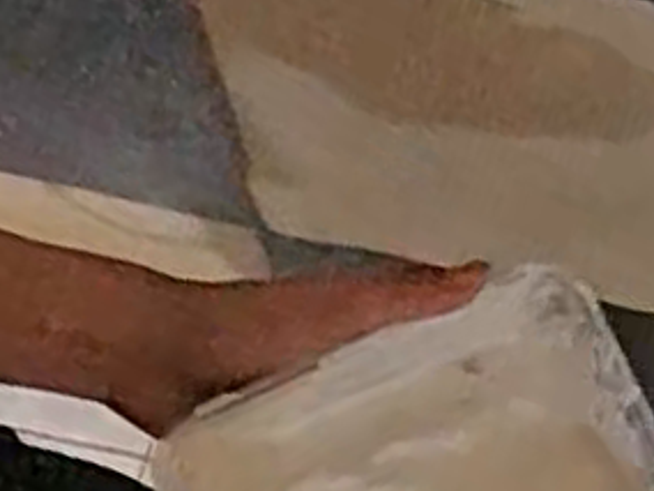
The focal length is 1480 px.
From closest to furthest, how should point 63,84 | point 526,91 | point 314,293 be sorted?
point 314,293 < point 526,91 < point 63,84

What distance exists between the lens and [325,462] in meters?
0.541

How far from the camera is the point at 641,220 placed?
2.649 feet

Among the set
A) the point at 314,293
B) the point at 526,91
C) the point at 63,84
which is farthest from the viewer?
the point at 63,84

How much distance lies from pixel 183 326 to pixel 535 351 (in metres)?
0.132

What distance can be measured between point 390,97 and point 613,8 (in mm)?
163

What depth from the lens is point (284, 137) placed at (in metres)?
0.812

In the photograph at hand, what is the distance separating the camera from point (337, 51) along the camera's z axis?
2.321 feet

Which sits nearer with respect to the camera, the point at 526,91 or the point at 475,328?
the point at 475,328

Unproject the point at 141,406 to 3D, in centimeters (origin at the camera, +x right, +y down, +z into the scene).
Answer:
(-6.6, 5.8, 53.5)

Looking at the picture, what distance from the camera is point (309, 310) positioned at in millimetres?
523

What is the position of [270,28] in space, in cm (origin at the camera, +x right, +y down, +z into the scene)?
(-2.6, -10.1, 70.1)

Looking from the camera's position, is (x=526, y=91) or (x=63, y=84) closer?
(x=526, y=91)

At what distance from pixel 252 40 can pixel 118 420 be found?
24.8 centimetres

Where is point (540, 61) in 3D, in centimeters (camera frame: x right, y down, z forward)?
(9.6, -8.3, 66.2)

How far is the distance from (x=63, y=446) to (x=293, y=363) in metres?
0.089

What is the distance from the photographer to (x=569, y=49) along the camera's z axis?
2.124 feet

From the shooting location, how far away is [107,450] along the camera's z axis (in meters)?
0.535

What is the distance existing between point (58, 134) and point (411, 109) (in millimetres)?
219

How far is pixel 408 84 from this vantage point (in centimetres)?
71.9

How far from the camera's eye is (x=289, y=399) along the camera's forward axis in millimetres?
535

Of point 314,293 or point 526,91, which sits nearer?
point 314,293

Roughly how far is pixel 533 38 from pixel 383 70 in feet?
0.306
